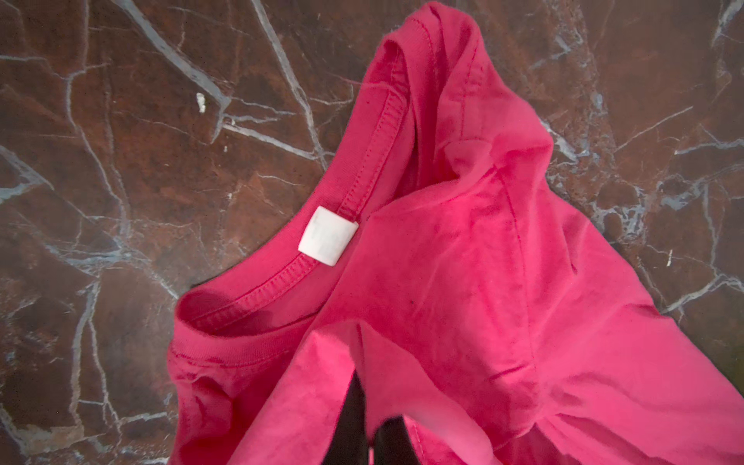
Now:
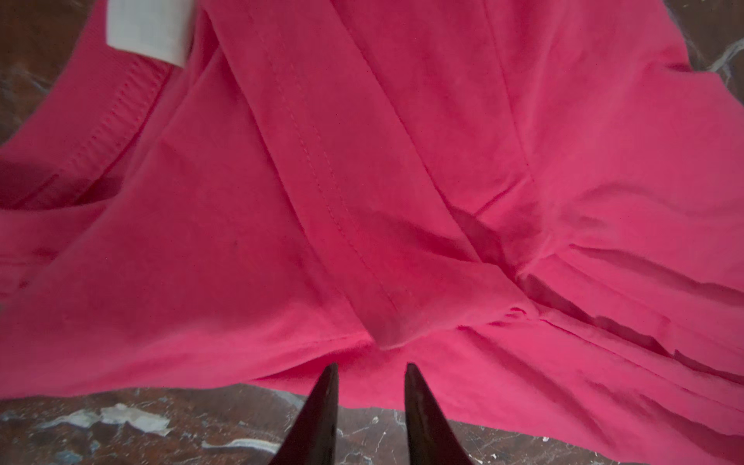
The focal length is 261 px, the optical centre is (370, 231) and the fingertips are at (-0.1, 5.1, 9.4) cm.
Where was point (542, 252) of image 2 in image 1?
[533, 422]
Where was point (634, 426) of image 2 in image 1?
out of view
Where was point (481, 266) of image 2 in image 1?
[480, 433]
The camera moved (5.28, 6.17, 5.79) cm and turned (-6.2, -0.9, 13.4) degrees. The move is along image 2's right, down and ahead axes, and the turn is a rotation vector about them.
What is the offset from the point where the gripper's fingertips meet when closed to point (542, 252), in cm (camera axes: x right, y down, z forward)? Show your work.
Match in image 1: (533, 422)
Lens distortion: small, but non-square pixels can throw off triangulation
Depth ≈ 13.2 cm
Right of the camera = (x − centre x) × depth ÷ focal length = (542 − 370) × 13.2 ÷ 261 = 8.7 cm
Down from the camera = (y − centre y) × depth ÷ focal length = (252 − 231) × 13.2 ÷ 261 = 1.1 cm
From the fingertips = (right, down, depth) − fingertips = (8.7, 1.1, 13.2) − (-0.1, 5.1, 9.4) = (8.8, -4.0, 3.8) cm
Is that point where the fingertips would close? no
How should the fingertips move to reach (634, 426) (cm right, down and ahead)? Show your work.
Match in image 1: out of view, so can't triangulate
Depth ≈ 19.5 cm
Right of the camera ≈ 19.8 cm
Down from the camera ≈ 13.7 cm
From the fingertips = (right, down, depth) − fingertips = (19.8, 13.7, 19.5) − (-0.1, 5.1, 9.4) = (19.9, 8.6, 10.1) cm
Is that point where the fingertips would close? no
